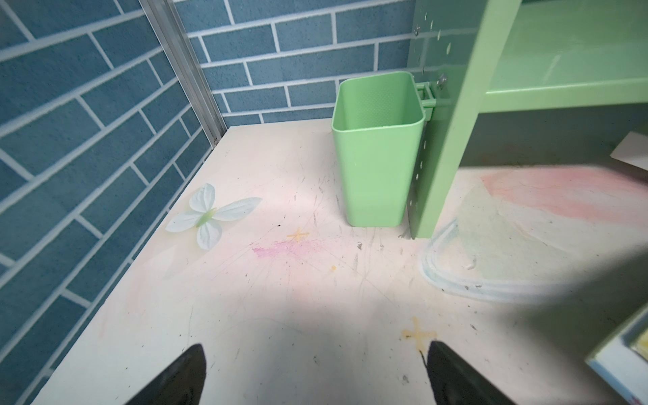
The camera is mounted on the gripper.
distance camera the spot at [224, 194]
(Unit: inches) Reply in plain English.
Close to 12.4 inches.
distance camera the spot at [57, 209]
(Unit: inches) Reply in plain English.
Close to 9.9 inches.
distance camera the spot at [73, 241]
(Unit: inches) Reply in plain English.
Close to 10.3 inches.
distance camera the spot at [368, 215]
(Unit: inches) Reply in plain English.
Close to 8.5 inches.
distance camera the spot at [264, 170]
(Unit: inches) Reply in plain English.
Close to 13.2 inches.
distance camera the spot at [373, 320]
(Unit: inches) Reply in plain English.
Close to 6.9 inches.
